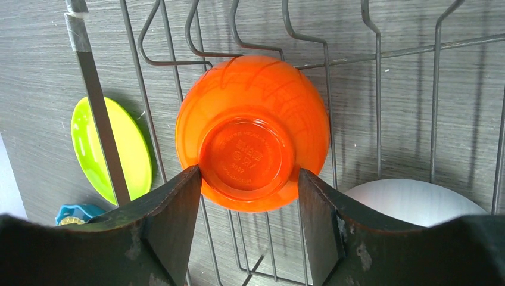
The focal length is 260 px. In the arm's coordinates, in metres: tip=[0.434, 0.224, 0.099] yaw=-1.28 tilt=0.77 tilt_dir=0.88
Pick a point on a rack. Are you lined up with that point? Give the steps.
Rack: at (379, 89)
Where the gripper would land, going straight down: (248, 172)
Gap right in the image ~ 0.060 m
Gap up in the image ~ 0.046 m
Image right, in the arm's axes = (cos(yaw), sin(yaw)) = (cos(-1.28), sin(-1.28)) = (0.287, -0.958)
Image up, in the arm's axes = (-sin(yaw), cos(yaw)) = (0.958, 0.287)
Move = gap right * image right + gap up * image up = 0.060 * (0.287, -0.958) + 0.046 * (0.958, 0.287) = (0.061, -0.044) m
New position = tip + move = (0.434, 0.224) + (0.061, -0.044) = (0.495, 0.180) m
Distance to move = sqrt(0.061**2 + (-0.044)**2) = 0.075 m
Lined up (within 0.02 m)? 0.075 >= 0.02, so no
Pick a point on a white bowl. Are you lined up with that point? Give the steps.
White bowl: at (417, 202)
Where the gripper would land, going straight down: (248, 172)
Gap right in the image ~ 0.094 m
Gap up in the image ~ -0.031 m
Image right, in the arm's axes = (cos(yaw), sin(yaw)) = (cos(-1.28), sin(-1.28)) = (0.287, -0.958)
Image up, in the arm's axes = (-sin(yaw), cos(yaw)) = (0.958, 0.287)
Move = gap right * image right + gap up * image up = 0.094 * (0.287, -0.958) + (-0.031) * (0.958, 0.287) = (-0.003, -0.099) m
New position = tip + move = (0.434, 0.224) + (-0.003, -0.099) = (0.431, 0.125) m
Distance to move = sqrt((-0.003)**2 + (-0.099)**2) = 0.099 m
Lined up (within 0.02 m)? 0.099 >= 0.02, so no
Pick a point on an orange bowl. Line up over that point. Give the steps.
Orange bowl: at (252, 131)
Where the gripper would land, going straight down: (248, 172)
Gap right in the image ~ 0.006 m
Gap up in the image ~ 0.026 m
Image right, in the arm's axes = (cos(yaw), sin(yaw)) = (cos(-1.28), sin(-1.28)) = (0.287, -0.958)
Image up, in the arm's axes = (-sin(yaw), cos(yaw)) = (0.958, 0.287)
Move = gap right * image right + gap up * image up = 0.006 * (0.287, -0.958) + 0.026 * (0.958, 0.287) = (0.027, 0.002) m
New position = tip + move = (0.434, 0.224) + (0.027, 0.002) = (0.461, 0.226) m
Distance to move = sqrt(0.027**2 + 0.002**2) = 0.027 m
Already lined up (within 0.02 m)? 0.027 >= 0.02, so no
